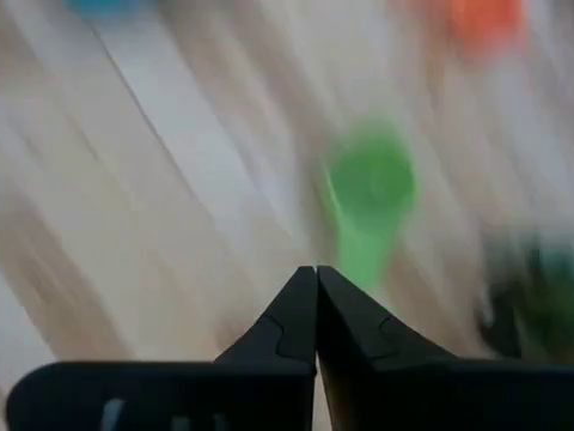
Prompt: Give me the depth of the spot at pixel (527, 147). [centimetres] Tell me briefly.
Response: Somewhere near 37.6 centimeters.

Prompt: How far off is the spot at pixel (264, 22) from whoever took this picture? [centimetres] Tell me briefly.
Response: Somewhere near 30.7 centimeters.

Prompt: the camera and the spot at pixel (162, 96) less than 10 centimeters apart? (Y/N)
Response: N.

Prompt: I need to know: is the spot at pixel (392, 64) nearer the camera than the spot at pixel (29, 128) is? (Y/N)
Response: N.

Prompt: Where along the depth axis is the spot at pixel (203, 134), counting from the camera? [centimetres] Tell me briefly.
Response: Estimated at 28.8 centimeters.

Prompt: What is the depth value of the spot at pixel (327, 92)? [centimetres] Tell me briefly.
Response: About 31.9 centimeters.

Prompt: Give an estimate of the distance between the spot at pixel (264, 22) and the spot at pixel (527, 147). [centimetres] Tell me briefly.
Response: It comes to 27.4 centimeters.

